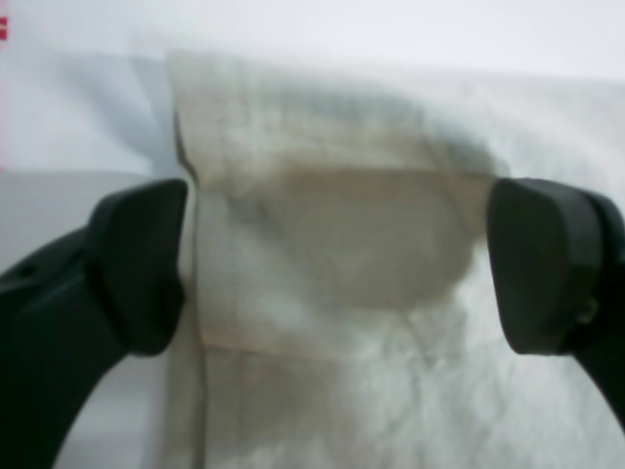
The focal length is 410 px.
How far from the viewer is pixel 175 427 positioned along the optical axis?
0.420 ft

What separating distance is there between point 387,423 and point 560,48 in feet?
0.452

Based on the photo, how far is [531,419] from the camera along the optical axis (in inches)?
5.05

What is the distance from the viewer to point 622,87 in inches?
5.20

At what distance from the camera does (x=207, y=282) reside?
0.126 meters

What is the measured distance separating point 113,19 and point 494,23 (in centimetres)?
12.3

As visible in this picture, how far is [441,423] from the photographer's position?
12.8 centimetres

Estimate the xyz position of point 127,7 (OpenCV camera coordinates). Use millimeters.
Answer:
(-57, -70, 132)

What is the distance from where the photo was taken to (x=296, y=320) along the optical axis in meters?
0.126

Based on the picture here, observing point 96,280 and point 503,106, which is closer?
point 96,280

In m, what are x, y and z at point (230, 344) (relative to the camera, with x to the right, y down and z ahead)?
(-0.024, 0.033, 0.127)

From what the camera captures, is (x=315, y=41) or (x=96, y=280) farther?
(x=315, y=41)

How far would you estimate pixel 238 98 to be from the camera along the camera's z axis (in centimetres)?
13.0

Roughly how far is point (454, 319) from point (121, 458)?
11.1 cm

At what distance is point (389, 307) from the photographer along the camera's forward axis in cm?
12.8

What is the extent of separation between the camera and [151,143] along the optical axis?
0.132m

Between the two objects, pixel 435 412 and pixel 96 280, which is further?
pixel 435 412

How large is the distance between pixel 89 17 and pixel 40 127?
3.7 cm

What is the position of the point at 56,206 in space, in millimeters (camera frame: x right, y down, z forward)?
(-77, -9, 132)

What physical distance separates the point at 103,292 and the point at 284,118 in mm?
76

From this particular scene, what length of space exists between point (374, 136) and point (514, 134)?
0.047m
